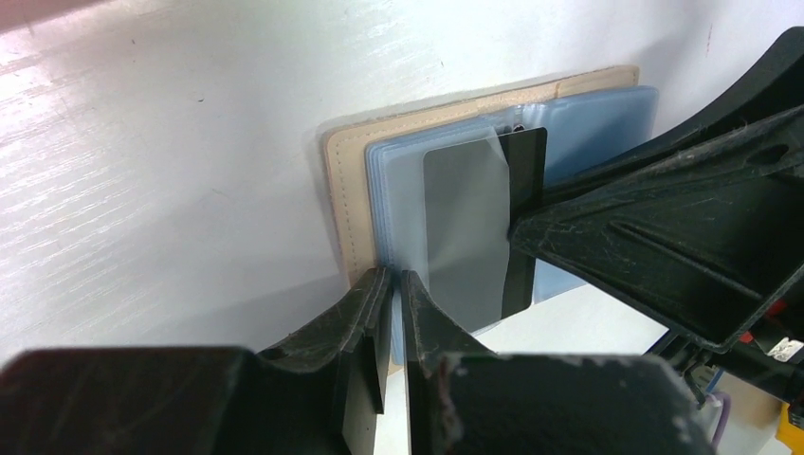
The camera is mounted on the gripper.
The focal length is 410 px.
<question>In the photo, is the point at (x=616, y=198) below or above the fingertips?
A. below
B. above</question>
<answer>B.</answer>
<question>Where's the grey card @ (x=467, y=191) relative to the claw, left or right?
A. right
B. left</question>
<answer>A.</answer>
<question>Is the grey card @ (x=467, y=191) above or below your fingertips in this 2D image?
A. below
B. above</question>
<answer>B.</answer>
